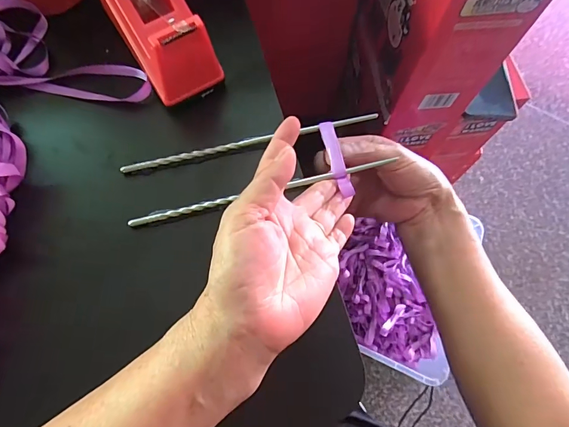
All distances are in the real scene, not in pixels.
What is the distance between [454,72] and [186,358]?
440mm

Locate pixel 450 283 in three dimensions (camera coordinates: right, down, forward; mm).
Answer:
(144, 61, 338)

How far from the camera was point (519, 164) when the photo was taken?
1.249 meters

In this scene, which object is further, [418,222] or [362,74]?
[362,74]

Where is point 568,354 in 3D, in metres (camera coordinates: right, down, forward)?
(0.717, 0.360, 1.004)

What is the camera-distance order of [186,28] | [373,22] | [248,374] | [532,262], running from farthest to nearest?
[532,262]
[373,22]
[186,28]
[248,374]

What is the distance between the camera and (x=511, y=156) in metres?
1.260

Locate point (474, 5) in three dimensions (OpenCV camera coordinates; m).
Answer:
(0.180, -0.198, 0.370)

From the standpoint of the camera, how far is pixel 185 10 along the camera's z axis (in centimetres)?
31.4

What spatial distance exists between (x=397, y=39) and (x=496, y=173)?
913 millimetres

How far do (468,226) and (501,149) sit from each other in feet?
3.570

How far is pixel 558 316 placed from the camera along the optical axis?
3.476 feet

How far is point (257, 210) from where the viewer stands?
21.6 cm

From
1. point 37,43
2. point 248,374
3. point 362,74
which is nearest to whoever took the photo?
point 248,374

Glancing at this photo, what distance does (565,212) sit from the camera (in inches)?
46.62

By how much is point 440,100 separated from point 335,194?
0.970 feet

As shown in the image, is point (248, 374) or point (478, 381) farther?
point (478, 381)

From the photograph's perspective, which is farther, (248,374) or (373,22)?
(373,22)

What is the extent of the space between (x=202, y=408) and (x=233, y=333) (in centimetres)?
4.5

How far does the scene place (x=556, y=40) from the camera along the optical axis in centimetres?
152.1

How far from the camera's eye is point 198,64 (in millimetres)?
310

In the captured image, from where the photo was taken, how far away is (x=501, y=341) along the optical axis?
312mm

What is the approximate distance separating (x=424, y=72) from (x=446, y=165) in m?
0.367
